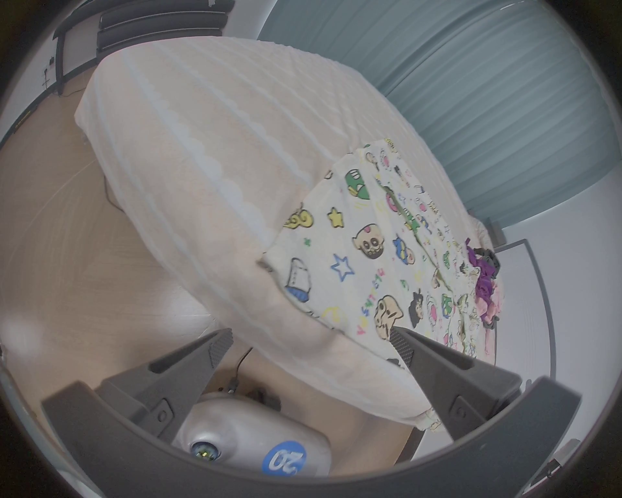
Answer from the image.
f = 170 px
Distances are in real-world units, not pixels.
<question>Calculate the distance from the spot at (312,228) to the spot at (179,312). No need to be exact. Write numbers in words.</question>
<answer>four hundred eighty-six millimetres</answer>
<question>Quick check: how far is the spot at (204,192) from the spot at (292,135)? No need to be exact. Write numbers in words.</question>
<answer>one hundred thirty-nine millimetres</answer>
<question>How far off is the spot at (179,312) from whoever took this picture? No need to be exact. Write numbers in words.</question>
<answer>three hundred ninety-one millimetres</answer>
<question>How much farther from the viewer is the spot at (385,128) than the spot at (220,240)? No need to be exact. Write numbers in words.</question>
<answer>three hundred twenty-eight millimetres</answer>
<question>Does the camera see the spot at (292,135) from a shorter distance than the spot at (204,192)? Yes or no?</question>
<answer>no</answer>
<question>Estimate the distance from the camera to the spot at (346,164). No need to be exact. Write numbers in words.</question>
<answer>two hundred twenty-four millimetres</answer>
